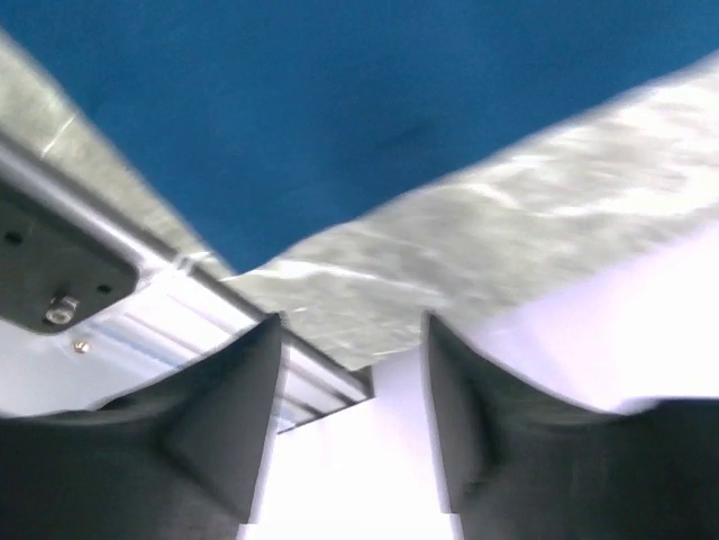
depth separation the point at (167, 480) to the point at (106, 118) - 8.1 centimeters
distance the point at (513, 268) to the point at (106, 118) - 20.0 centimeters
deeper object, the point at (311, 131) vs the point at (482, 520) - the point at (311, 131)
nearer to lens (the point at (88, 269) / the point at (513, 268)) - the point at (88, 269)
